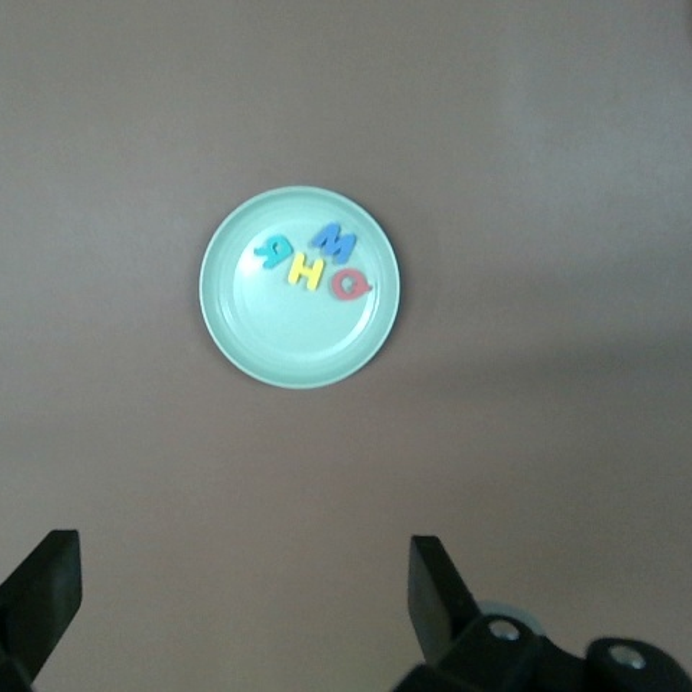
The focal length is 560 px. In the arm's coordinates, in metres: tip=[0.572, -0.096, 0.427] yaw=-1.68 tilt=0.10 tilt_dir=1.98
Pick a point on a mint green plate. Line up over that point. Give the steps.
Mint green plate: pixel (300, 335)
Going straight down, the gripper lands at: (307, 355)
Error right in the image: about -0.007 m
Error up in the image: about 0.021 m
Image right, in the arm's axes = (cos(yaw), sin(yaw)) = (cos(-1.68), sin(-1.68)) = (-0.109, -0.994)
Image up, in the arm's axes = (-sin(yaw), cos(yaw)) = (0.994, -0.109)
Move = error right * image right + error up * image up = -0.007 * (-0.109, -0.994) + 0.021 * (0.994, -0.109) = (0.022, 0.005) m
Goal = tip + move = (0.572, -0.096) + (0.022, 0.005) = (0.594, -0.091) m
Distance to move = sqrt(0.022^2 + 0.005^2) = 0.023 m
Lined up to begin with (within 0.02 m)? 0.023 >= 0.02, so no
